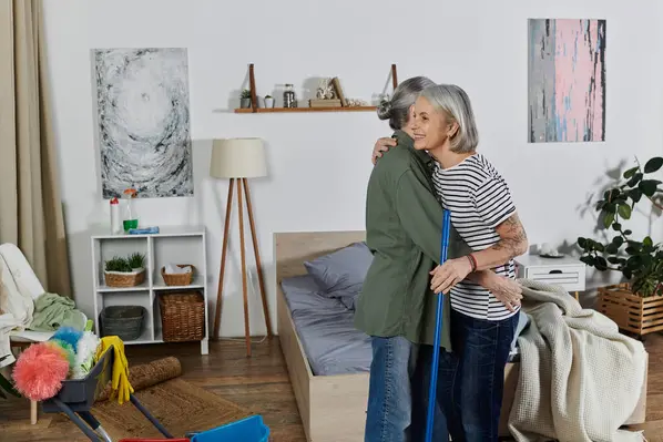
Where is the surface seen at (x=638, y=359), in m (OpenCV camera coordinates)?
(1.23, 0.56, 3.16)

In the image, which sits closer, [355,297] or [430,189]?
[430,189]

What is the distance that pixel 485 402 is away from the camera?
2270 mm

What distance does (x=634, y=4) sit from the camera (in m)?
5.05

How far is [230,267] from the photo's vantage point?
484 cm

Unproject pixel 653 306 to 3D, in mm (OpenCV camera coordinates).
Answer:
(1912, 507, 4668)

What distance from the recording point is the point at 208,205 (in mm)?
4758

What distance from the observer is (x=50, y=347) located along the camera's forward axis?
2461 mm

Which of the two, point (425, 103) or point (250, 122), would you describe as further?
point (250, 122)

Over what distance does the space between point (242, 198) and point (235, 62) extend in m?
0.82

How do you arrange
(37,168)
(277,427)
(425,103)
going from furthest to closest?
(37,168), (277,427), (425,103)

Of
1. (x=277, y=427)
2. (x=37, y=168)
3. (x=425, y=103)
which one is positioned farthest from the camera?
(x=37, y=168)

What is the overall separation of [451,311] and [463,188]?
0.38m

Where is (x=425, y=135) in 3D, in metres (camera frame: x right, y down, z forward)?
(0.25, -0.23, 2.11)

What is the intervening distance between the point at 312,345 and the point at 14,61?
2.21 m

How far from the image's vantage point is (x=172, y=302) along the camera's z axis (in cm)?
447

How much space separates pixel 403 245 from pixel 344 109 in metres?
2.66

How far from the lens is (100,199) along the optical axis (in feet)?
15.4

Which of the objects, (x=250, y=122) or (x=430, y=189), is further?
(x=250, y=122)

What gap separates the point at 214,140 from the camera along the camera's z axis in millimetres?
4593

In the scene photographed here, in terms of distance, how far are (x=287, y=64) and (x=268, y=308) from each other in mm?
1502

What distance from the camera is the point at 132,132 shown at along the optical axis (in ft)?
15.2

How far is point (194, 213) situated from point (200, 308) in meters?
0.62
